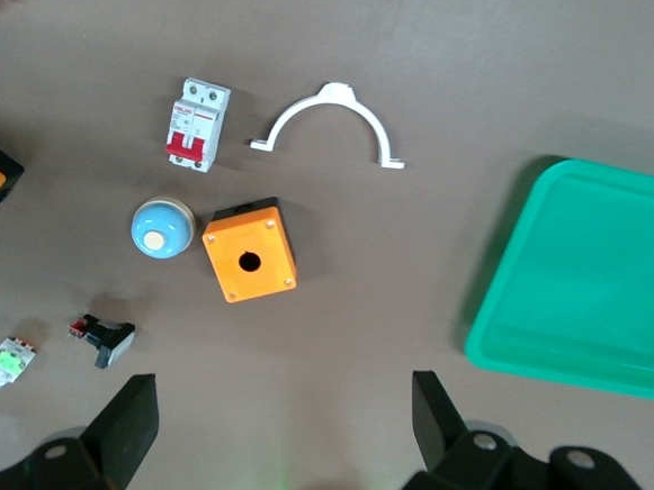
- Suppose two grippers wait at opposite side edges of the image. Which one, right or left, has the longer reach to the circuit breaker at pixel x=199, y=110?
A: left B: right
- B: right
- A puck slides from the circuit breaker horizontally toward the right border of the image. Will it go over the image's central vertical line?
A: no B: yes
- B: yes
